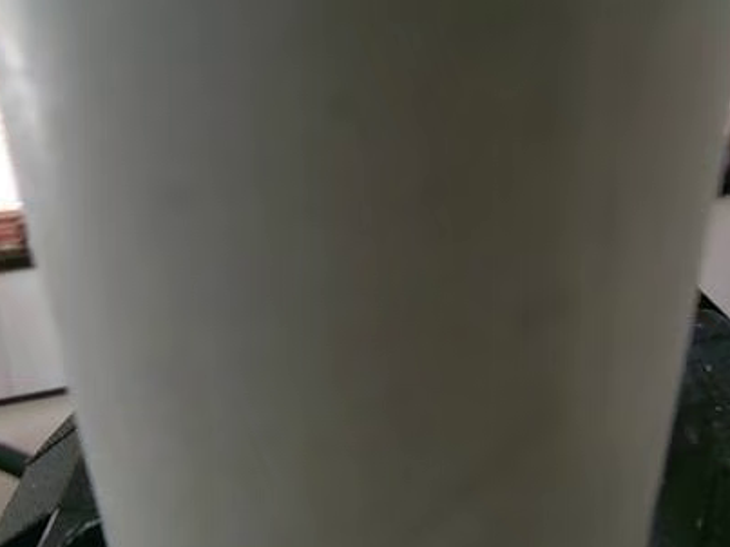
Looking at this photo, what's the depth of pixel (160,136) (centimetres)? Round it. 5 cm
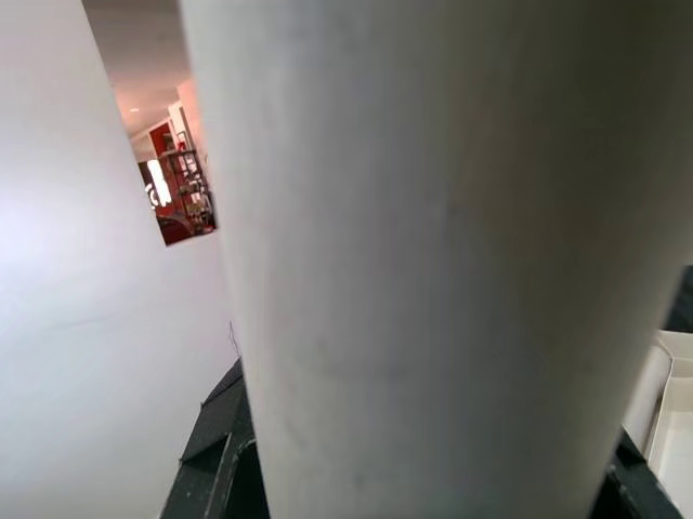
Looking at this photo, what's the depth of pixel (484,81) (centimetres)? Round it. 4 cm
